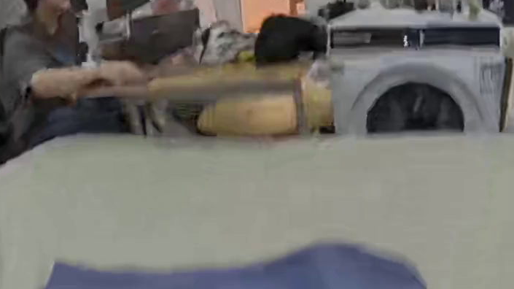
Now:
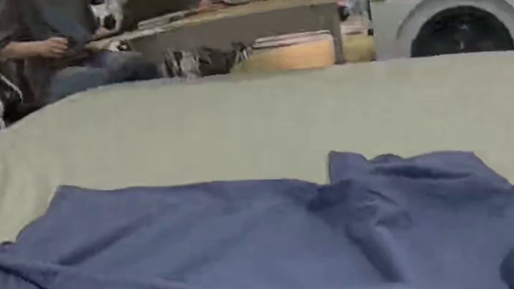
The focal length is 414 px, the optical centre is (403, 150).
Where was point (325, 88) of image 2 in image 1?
[287, 170]
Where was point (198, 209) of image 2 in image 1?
out of view
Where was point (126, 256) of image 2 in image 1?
out of view
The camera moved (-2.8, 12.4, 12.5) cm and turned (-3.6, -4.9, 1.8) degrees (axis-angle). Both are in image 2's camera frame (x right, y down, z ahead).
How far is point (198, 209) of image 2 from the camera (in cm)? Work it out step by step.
Same point in image 1: out of view, so can't triangulate
Estimated depth ≈ 42.2 cm
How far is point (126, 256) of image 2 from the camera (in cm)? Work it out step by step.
Same point in image 1: out of view, so can't triangulate
Estimated depth ≈ 35.3 cm
